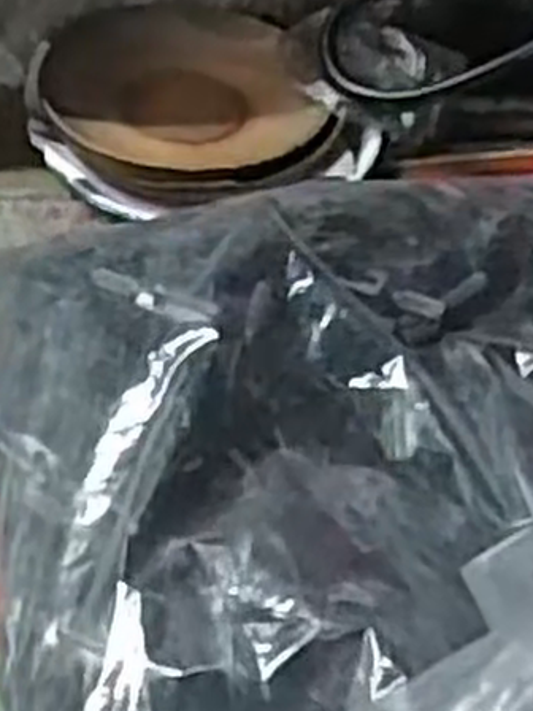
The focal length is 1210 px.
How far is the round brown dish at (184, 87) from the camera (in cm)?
48.9
